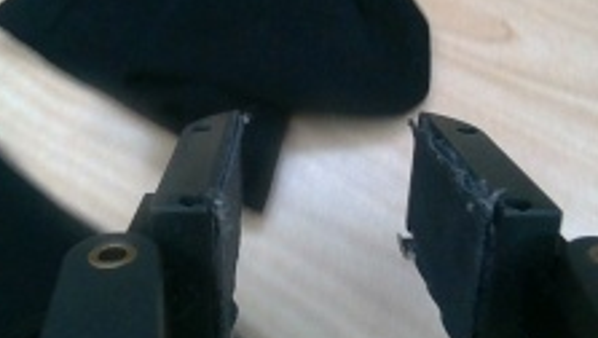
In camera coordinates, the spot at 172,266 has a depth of 7.6 cm.
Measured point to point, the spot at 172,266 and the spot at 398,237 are 11.4 cm apart.
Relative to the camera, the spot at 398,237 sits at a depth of 17.9 cm.
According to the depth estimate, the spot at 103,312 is 6.1 cm from the camera.
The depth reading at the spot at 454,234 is 8.6 cm.
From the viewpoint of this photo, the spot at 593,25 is 21.7 cm away.
